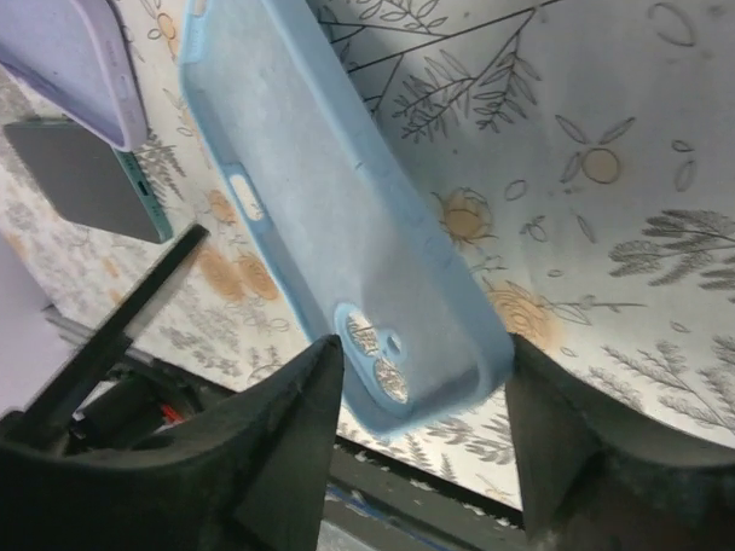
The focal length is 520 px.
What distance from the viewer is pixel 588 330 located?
15.0 cm

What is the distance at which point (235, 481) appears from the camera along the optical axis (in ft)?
0.219

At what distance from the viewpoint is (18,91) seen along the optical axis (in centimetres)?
34.4

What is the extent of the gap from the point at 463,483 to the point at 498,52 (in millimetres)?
206

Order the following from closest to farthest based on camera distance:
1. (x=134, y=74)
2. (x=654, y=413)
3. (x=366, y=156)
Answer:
1. (x=366, y=156)
2. (x=654, y=413)
3. (x=134, y=74)

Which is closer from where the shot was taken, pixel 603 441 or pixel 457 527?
pixel 603 441

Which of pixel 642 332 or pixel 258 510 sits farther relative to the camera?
pixel 642 332

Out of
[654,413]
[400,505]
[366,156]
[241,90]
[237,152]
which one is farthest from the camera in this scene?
[400,505]

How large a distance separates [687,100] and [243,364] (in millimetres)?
315

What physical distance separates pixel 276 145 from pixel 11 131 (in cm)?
27.6

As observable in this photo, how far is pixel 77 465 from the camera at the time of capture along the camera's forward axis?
1.72 inches

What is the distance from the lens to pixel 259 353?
1.087 ft

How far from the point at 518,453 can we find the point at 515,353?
0.076 ft

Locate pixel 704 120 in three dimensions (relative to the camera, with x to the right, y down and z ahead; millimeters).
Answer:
(69, -32, 100)

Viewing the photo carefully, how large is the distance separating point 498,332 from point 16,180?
479 millimetres

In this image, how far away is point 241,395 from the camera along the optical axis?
0.097 m

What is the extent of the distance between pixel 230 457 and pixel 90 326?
625 millimetres

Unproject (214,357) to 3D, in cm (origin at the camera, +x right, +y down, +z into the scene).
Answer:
(-10.9, 5.9, 39.1)

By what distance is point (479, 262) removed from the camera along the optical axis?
164 millimetres

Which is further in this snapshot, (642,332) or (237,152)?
(237,152)

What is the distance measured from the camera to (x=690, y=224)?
0.371ft

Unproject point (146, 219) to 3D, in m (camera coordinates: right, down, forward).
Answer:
(-0.121, -0.031, 0.305)

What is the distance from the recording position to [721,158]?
10.2 centimetres
